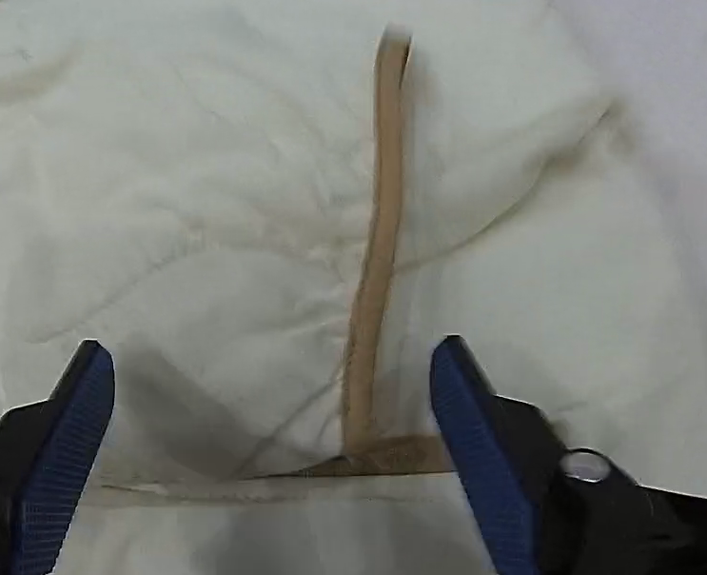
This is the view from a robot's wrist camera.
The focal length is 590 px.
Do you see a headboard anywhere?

no

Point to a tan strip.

(377, 231)

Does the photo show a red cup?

no

